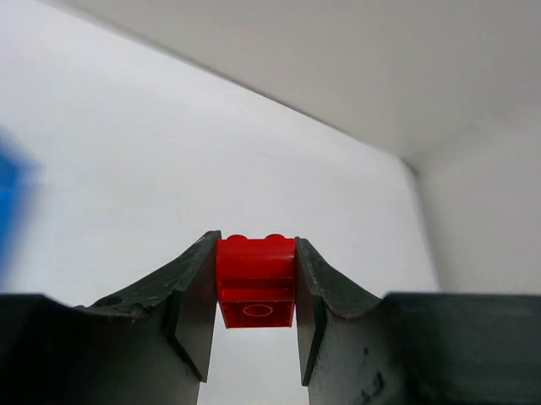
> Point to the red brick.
(256, 279)
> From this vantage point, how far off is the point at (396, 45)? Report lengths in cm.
53.5 centimetres
